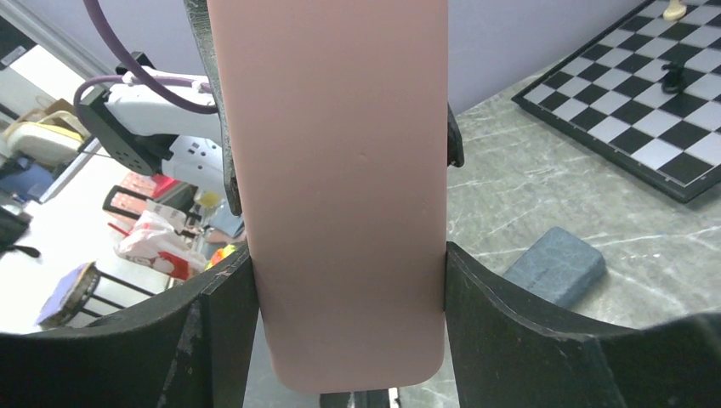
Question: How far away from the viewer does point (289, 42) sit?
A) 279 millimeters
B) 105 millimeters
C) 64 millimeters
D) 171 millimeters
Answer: B) 105 millimeters

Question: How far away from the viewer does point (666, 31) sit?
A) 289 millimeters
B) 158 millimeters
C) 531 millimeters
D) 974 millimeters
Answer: C) 531 millimeters

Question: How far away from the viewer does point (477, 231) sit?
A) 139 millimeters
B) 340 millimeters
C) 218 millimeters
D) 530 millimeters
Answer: D) 530 millimeters

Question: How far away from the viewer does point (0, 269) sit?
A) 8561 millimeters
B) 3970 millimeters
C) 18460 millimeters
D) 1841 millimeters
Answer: D) 1841 millimeters

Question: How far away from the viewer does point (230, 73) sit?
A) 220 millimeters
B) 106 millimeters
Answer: B) 106 millimeters

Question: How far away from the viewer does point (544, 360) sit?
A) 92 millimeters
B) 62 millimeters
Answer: B) 62 millimeters

